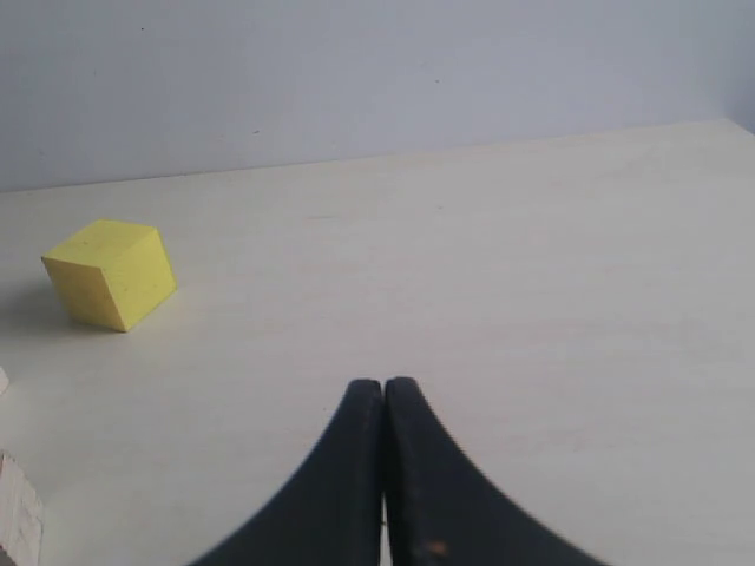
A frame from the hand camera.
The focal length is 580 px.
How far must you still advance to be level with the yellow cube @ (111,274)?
About 29.4 cm
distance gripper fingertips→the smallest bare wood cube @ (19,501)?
About 26.5 cm
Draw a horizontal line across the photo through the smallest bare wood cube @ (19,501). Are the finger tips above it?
Yes
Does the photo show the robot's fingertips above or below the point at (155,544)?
Above
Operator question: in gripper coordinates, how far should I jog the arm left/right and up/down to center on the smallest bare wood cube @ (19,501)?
17.9 cm to the left, then 14.3 cm down
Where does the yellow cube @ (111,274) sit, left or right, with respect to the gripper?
Left
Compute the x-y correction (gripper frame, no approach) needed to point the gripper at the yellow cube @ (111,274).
18.9 cm to the left, then 8.4 cm down
